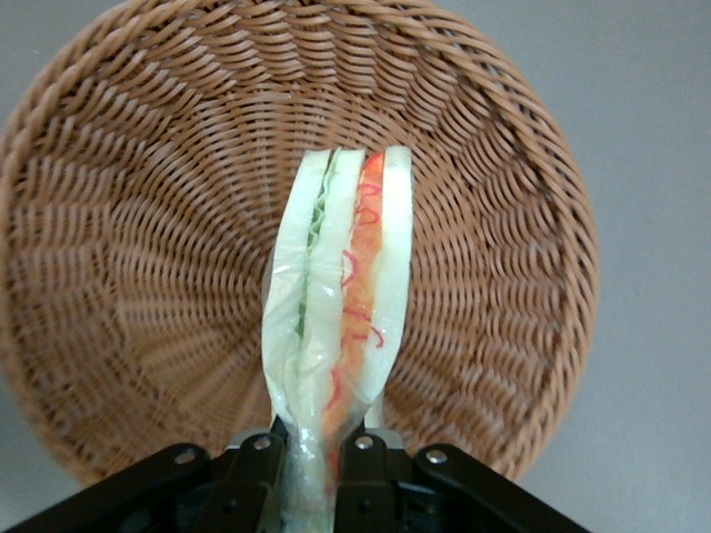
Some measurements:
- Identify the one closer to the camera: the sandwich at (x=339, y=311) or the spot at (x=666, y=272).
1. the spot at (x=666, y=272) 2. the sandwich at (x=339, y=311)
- 2.
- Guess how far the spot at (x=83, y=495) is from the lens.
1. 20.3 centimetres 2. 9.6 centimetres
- 2.
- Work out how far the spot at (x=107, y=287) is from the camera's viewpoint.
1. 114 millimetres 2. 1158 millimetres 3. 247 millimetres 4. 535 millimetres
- 3.
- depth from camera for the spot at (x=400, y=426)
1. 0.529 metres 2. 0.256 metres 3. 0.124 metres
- 2.
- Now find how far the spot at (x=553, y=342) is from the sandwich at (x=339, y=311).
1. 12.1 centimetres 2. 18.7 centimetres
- 1.
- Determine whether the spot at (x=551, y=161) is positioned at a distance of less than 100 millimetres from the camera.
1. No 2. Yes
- 1.
